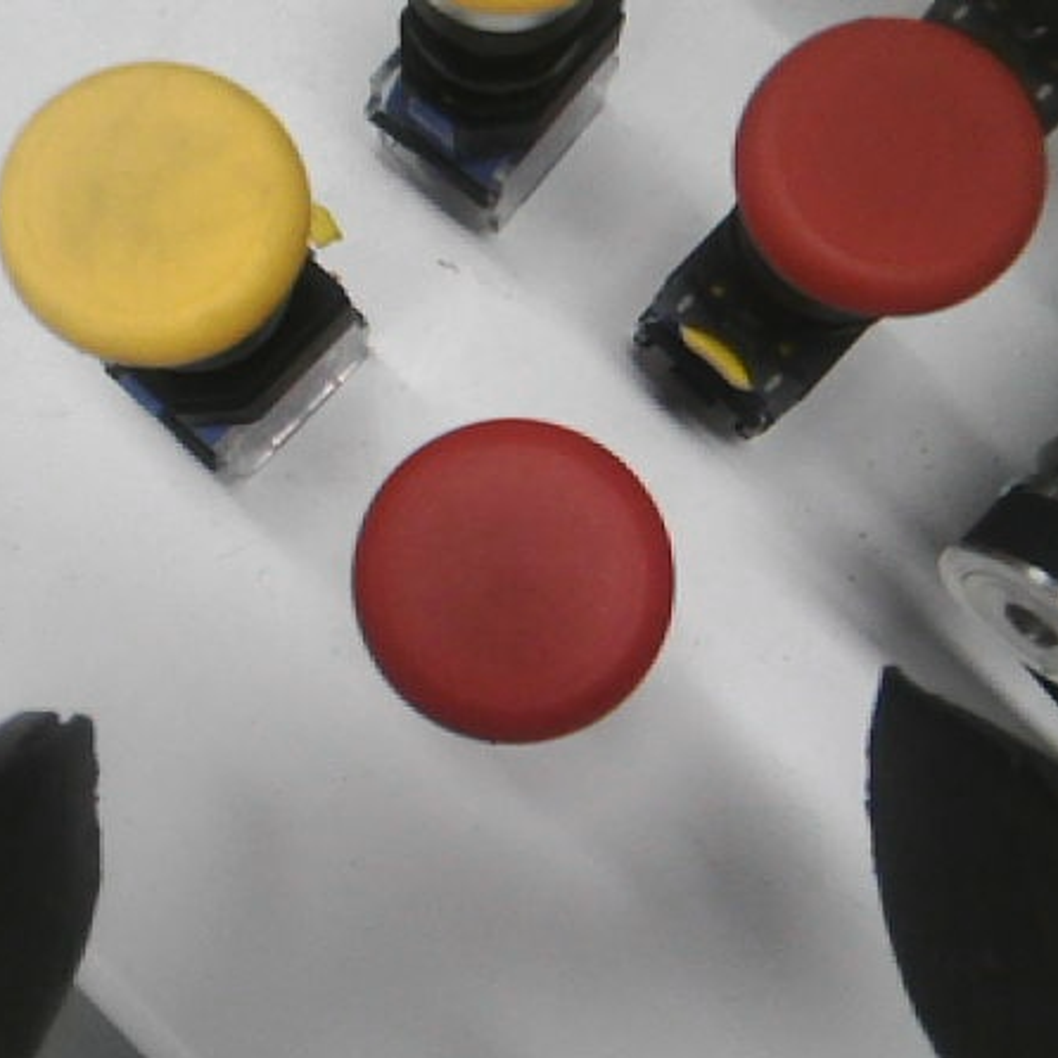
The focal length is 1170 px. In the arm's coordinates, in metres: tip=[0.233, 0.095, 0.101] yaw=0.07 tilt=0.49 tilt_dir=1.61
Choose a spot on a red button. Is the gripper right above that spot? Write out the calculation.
Red button: at (513, 570)
Spot straight below the gripper: (454, 776)
Error right in the picture: about 0.004 m
Error up in the picture: about 0.030 m
Picture right, in the arm's axes = (cos(yaw), sin(yaw)) = (cos(0.07), sin(0.07)) = (0.998, 0.070)
Picture up, in the arm's axes = (-sin(yaw), cos(yaw)) = (-0.070, 0.998)
Move = error right * picture right + error up * picture up = 0.004 * (0.998, 0.070) + 0.030 * (-0.070, 0.998) = (0.002, 0.030) m
Goal = tip + move = (0.233, 0.095) + (0.002, 0.030) = (0.235, 0.125) m
Distance to move = sqrt(0.002^2 + 0.030^2) = 0.030 m
Lined up (within 0.02 m)? 0.030 >= 0.02, so no
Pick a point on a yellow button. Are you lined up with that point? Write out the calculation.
Yellow button: at (155, 188)
Spot straight below the gripper: (454, 776)
Error right in the picture: about -0.041 m
Error up in the picture: about 0.075 m
Picture right, in the arm's axes = (cos(yaw), sin(yaw)) = (cos(0.07), sin(0.07)) = (0.998, 0.070)
Picture up, in the arm's axes = (-sin(yaw), cos(yaw)) = (-0.070, 0.998)
Move = error right * picture right + error up * picture up = -0.041 * (0.998, 0.070) + 0.075 * (-0.070, 0.998) = (-0.046, 0.072) m
Goal = tip + move = (0.233, 0.095) + (-0.046, 0.072) = (0.187, 0.167) m
Distance to move = sqrt((-0.046)^2 + 0.072^2) = 0.085 m
Lined up (within 0.02 m)? 0.085 >= 0.02, so no
